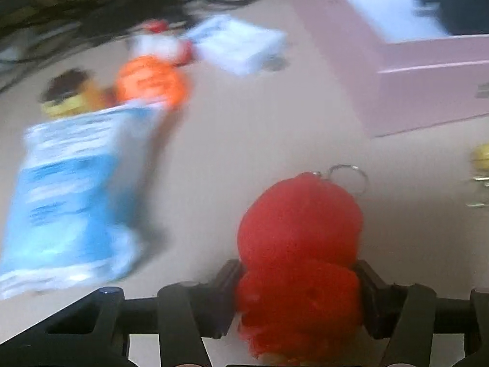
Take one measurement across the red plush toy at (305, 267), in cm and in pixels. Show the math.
Physical size ≈ 3.6 cm
Edges: (245, 267), (349, 268)
Apparent size = √((349 - 245)² + (268 - 267)²) = 104 px
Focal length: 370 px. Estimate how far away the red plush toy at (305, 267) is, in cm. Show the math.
Depth = focal length × physical size / apparent size = 370 × 3.6 / 104 = 12.8 cm
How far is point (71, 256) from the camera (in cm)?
13.5
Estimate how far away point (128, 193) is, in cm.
17.6
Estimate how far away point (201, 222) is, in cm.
18.4
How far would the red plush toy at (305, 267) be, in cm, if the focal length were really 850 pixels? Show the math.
Depth = focal length × physical size / apparent size = 850 × 3.6 / 104 = 29.4 cm
